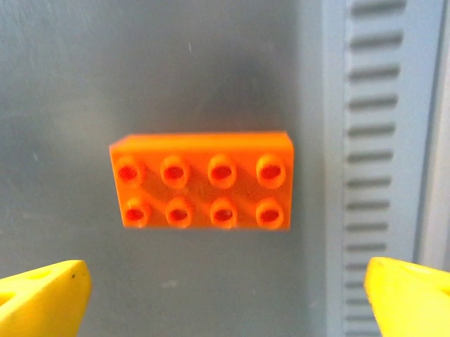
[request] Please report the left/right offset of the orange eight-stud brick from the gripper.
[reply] 0.008 metres to the left.
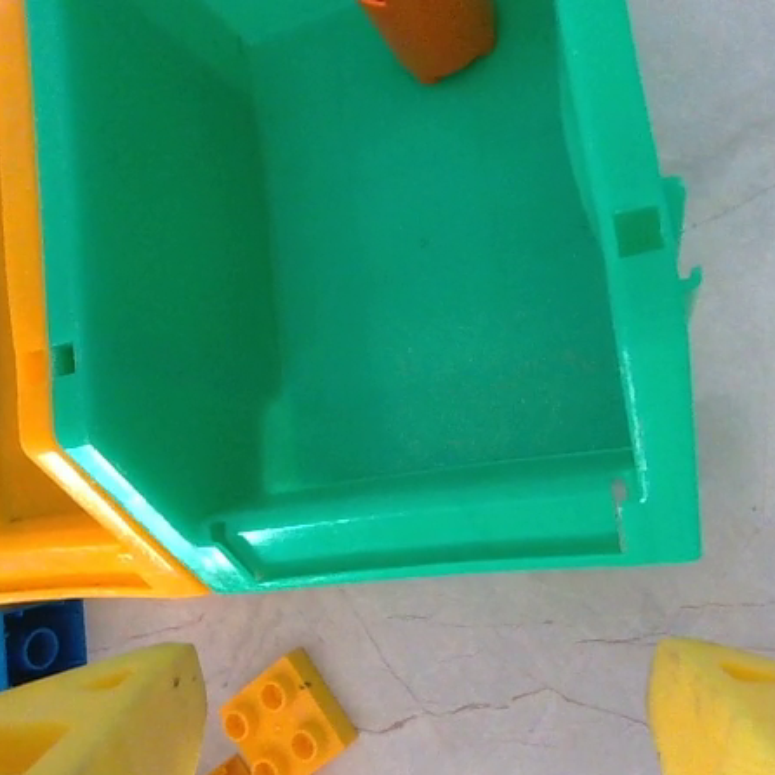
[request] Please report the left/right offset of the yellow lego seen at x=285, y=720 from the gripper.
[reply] 0.038 metres to the left.
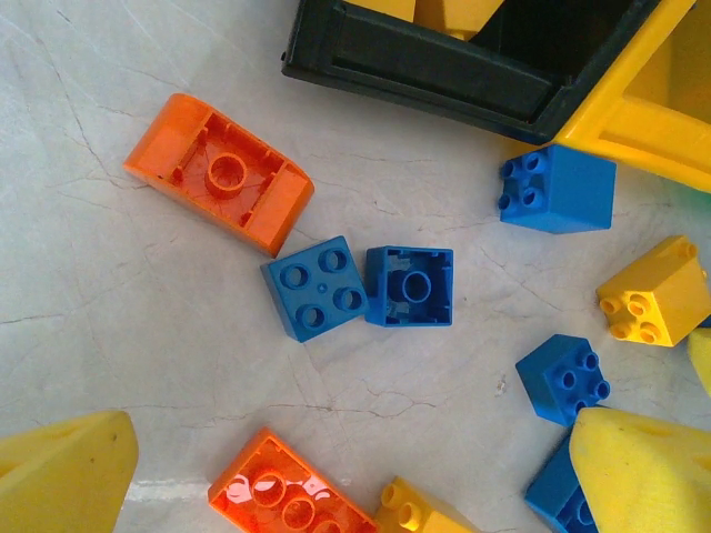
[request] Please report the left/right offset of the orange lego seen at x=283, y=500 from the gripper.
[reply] 0.026 metres to the left.
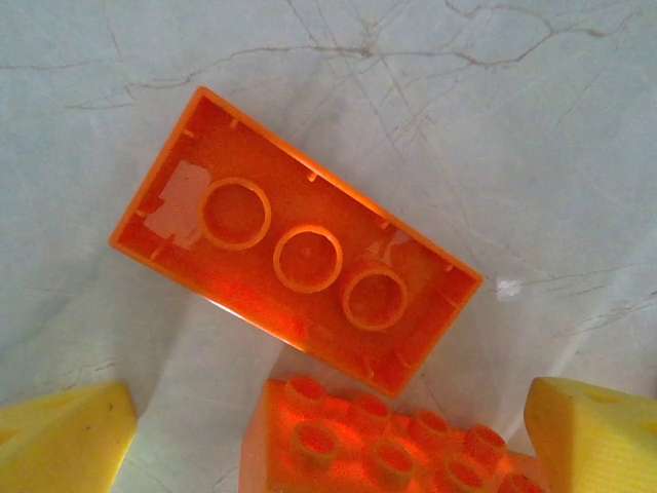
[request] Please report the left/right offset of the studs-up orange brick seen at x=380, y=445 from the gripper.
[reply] 0.010 metres to the right.
